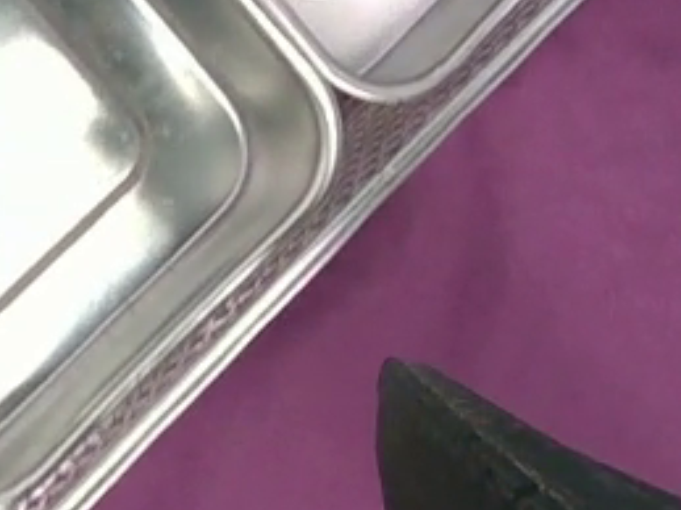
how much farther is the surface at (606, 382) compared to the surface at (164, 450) Roughly 7.5 centimeters.
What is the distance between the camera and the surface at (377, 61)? Roughly 37.1 centimeters.
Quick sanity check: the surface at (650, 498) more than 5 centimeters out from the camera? Yes.
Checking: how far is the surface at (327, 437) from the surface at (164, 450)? Roughly 5.5 centimeters.
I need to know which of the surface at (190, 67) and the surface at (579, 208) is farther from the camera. The surface at (579, 208).
